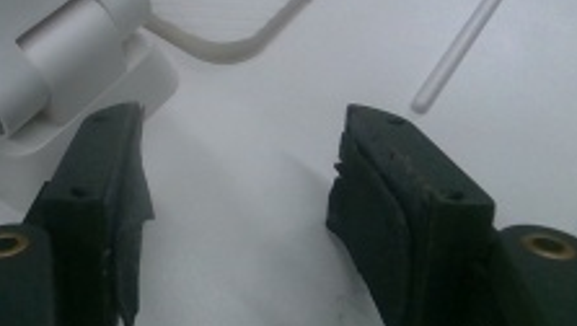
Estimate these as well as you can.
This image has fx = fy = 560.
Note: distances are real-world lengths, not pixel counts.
The straight-line distance between the spot at (534, 324) and the spot at (89, 221) is 0.05 m.
The straight-line distance between the spot at (3, 275) and the spot at (120, 293) is 0.02 m.
The straight-line distance between the spot at (272, 182) and the spot at (241, 213) is 0.01 m.
Checking the spot at (3, 275) against the spot at (241, 213), the one with less depth is the spot at (3, 275).
Of the spot at (89, 221) and the spot at (500, 32), nearest the camera position is the spot at (89, 221).
The spot at (534, 324) has a depth from the camera of 0.06 m.
